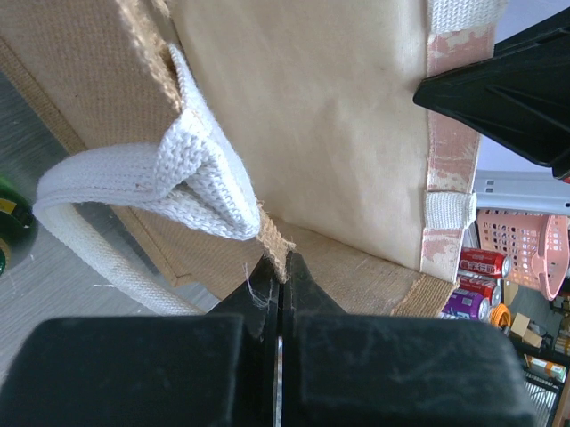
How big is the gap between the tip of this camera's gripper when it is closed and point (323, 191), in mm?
161

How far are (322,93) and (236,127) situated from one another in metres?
0.10

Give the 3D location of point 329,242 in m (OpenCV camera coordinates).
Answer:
(0.042, 0.026, 0.333)

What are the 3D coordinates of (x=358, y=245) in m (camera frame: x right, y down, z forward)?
(0.067, 0.027, 0.318)

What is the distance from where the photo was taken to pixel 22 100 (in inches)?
12.09

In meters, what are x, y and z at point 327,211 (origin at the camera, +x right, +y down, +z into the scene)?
(0.038, -0.004, 0.316)

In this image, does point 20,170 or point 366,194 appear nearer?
point 366,194

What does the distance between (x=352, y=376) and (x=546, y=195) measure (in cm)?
51.6

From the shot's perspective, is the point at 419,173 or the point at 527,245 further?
the point at 527,245

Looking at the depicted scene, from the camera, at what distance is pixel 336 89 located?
0.23 meters

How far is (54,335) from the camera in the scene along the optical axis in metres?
0.03

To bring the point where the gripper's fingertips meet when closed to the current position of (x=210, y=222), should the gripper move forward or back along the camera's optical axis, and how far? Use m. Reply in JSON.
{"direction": "back", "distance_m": 0.057}

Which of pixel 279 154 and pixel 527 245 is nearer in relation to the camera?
pixel 279 154

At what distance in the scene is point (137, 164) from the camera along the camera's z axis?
0.09 m

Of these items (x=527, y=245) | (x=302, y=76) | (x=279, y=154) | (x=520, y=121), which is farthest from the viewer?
(x=527, y=245)

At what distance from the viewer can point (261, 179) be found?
337 mm

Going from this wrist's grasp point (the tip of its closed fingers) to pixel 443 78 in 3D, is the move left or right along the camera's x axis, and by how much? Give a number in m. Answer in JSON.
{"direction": "right", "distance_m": 0.085}

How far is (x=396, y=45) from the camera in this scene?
0.630 ft

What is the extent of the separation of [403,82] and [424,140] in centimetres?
4.2

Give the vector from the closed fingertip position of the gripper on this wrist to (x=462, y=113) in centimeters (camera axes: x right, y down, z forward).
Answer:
(10.0, -7.3, 4.2)

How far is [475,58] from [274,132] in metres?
0.15

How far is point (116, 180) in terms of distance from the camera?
9.4cm

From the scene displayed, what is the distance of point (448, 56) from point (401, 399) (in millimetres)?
198

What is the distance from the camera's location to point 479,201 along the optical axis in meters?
0.49

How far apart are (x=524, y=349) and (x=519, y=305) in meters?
0.48

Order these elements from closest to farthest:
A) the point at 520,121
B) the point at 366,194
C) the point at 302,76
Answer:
1. the point at 520,121
2. the point at 302,76
3. the point at 366,194

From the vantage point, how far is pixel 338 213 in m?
0.31
